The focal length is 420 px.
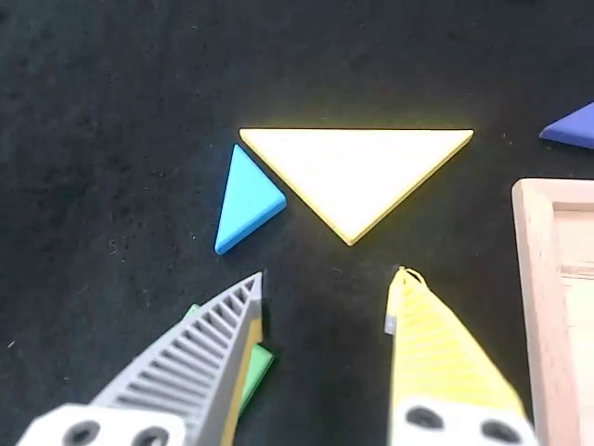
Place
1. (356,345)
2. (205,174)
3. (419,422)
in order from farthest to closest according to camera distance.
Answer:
1. (205,174)
2. (356,345)
3. (419,422)

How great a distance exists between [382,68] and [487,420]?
15.7 centimetres

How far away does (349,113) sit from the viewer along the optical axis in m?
0.183

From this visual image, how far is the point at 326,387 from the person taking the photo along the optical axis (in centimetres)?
14.7

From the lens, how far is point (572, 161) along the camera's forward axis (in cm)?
16.9

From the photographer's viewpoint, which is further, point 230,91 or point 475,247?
point 230,91

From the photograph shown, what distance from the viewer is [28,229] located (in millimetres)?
177

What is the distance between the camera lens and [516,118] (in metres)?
0.176

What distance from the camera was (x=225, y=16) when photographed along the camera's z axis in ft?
0.692

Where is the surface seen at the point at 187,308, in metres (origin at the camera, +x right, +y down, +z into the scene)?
(-0.038, 0.034, 0.160)

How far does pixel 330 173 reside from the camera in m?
0.172

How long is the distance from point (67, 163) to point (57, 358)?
82 mm

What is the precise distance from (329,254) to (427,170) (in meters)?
0.052

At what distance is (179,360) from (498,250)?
4.85 inches

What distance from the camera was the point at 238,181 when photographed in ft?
0.548

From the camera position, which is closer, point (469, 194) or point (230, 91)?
point (469, 194)

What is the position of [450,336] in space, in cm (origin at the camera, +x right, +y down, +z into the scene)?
(3.9, 2.8, 10.0)
